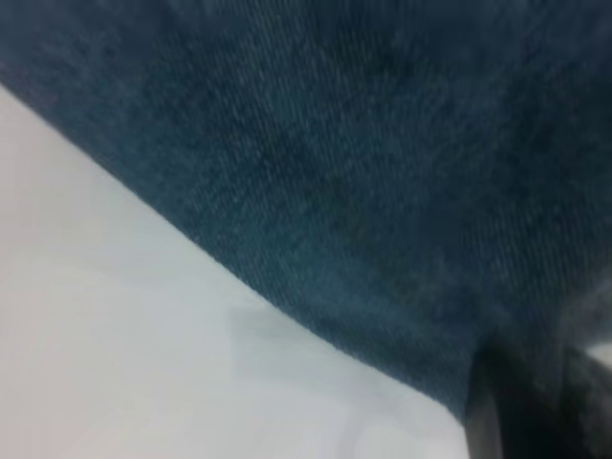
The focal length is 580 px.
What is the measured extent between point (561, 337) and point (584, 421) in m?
0.023

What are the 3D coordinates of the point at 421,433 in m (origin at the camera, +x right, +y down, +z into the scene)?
(0.033, 0.054, 0.159)

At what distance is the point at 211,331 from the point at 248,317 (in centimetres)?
1.0

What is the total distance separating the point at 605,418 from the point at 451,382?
0.084ft

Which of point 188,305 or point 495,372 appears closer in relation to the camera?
point 495,372

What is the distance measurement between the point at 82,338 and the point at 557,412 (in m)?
0.114

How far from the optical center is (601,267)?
0.388 ft

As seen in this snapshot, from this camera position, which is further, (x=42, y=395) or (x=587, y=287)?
(x=42, y=395)

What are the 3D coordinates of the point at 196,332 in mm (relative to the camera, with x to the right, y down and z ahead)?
(-27, 25, 151)

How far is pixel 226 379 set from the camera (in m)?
0.156

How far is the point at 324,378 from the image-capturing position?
0.506 feet

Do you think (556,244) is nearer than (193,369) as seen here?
Yes

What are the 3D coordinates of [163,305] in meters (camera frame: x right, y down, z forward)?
(-0.035, 0.018, 0.148)

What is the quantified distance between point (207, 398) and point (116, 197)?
61mm

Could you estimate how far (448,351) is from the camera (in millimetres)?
125

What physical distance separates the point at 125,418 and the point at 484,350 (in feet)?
0.328

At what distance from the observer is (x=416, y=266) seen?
4.94 inches

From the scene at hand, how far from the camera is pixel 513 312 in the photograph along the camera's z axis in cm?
12.2

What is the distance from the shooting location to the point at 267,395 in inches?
6.22

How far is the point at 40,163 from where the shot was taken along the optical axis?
0.134 metres

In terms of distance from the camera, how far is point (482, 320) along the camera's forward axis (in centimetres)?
12.4
